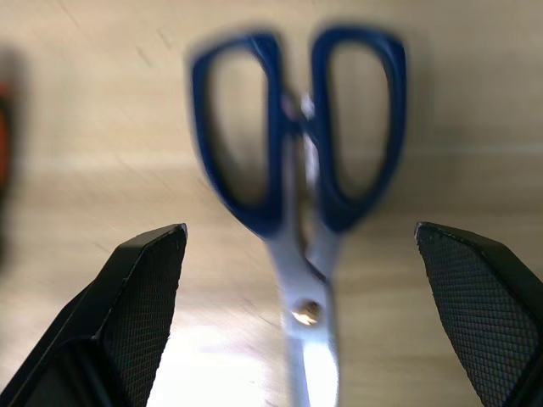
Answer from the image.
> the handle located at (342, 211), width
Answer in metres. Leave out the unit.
0.037
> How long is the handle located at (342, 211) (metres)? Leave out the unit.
0.080
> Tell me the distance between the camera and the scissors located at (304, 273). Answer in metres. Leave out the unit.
0.133
